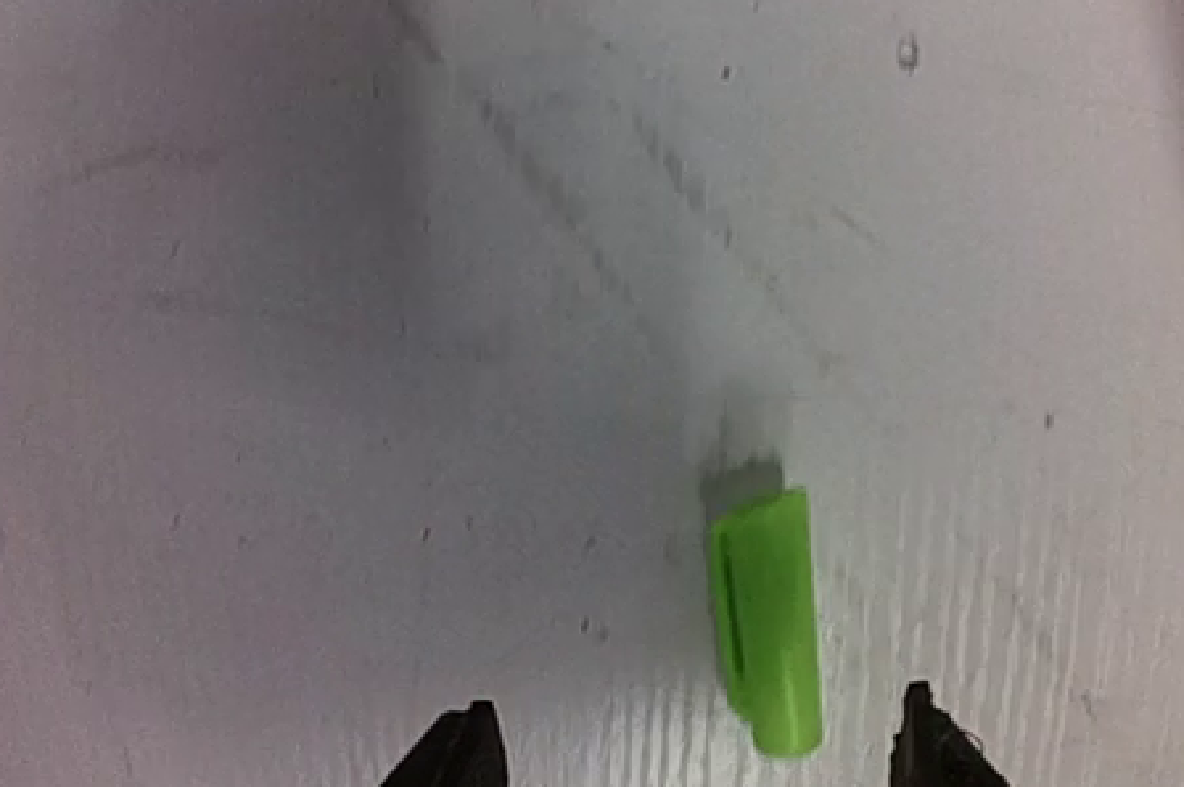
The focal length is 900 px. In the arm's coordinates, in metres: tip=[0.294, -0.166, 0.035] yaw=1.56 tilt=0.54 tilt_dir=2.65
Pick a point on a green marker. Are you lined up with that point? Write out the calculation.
Green marker: pixel (759, 540)
Where the gripper would land: (635, 631)
Offset right in the image ≈ 0.016 m
Offset up in the image ≈ 0.017 m
Image right, in the arm's axes = (cos(yaw), sin(yaw)) = (cos(1.56), sin(1.56)) = (0.011, 1.000)
Image up, in the arm's axes = (-sin(yaw), cos(yaw)) = (-1.000, 0.011)
Move = offset right × image right + offset up × image up = 0.016 × (0.011, 1.000) + 0.017 × (-1.000, 0.011) = (-0.017, 0.016) m
New position = tip + move = (0.294, -0.166) + (-0.017, 0.016) = (0.277, -0.150) m
Distance to move = √((-0.017)² + 0.016²) = 0.023 m
Lined up (within 0.02 m)? 0.023 ≥ 0.02, so no
